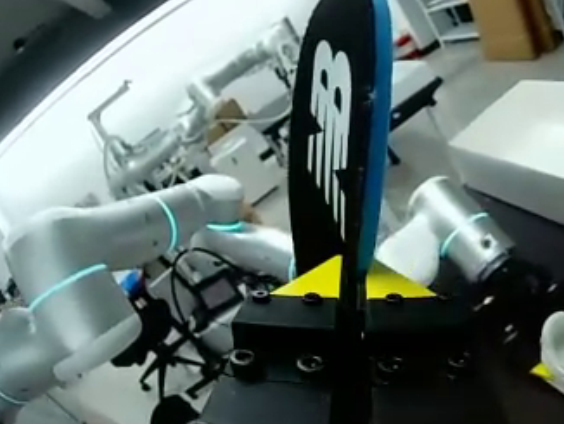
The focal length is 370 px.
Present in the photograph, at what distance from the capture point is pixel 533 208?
621mm

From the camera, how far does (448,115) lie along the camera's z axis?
296.4 cm

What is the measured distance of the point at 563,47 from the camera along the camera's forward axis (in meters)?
2.409

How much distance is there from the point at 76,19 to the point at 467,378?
5.368 meters

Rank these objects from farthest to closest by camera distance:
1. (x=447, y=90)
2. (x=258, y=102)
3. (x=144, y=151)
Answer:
1. (x=258, y=102)
2. (x=447, y=90)
3. (x=144, y=151)

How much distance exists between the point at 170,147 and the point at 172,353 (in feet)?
4.624

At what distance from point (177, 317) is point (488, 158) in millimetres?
2267

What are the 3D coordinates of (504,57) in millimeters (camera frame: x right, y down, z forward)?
(2254, -1512, 2992)

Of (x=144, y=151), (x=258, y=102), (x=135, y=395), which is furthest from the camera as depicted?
(x=258, y=102)

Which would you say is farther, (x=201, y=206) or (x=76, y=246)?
(x=201, y=206)

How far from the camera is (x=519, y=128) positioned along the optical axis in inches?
30.39

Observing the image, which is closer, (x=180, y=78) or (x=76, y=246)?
(x=76, y=246)

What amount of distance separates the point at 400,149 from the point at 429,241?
2.627m

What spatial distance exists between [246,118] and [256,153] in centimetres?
57.7

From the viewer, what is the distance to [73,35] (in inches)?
156.25

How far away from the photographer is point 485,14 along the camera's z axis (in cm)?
287.4

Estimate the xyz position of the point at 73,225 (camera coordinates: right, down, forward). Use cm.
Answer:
(-25.7, 3.1, 40.0)

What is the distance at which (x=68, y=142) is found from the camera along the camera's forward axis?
4.370m

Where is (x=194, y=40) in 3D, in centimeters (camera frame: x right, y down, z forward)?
(-118.5, -207.8, 419.9)

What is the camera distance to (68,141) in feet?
14.319

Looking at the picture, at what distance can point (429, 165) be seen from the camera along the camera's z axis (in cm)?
253.5

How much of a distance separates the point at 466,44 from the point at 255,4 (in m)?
2.882
